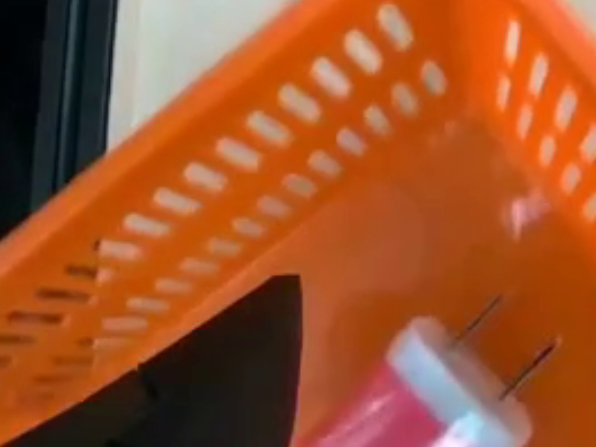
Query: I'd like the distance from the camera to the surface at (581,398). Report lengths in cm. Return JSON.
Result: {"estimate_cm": 14.7}
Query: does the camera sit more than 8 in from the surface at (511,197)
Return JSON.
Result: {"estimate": false}
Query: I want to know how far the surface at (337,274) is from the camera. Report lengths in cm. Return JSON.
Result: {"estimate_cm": 16.7}
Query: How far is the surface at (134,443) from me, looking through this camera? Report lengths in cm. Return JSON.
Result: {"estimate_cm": 6.4}
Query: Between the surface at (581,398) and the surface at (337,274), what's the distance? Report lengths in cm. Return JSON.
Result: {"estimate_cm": 5.9}
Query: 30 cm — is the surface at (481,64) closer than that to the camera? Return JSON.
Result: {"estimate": true}
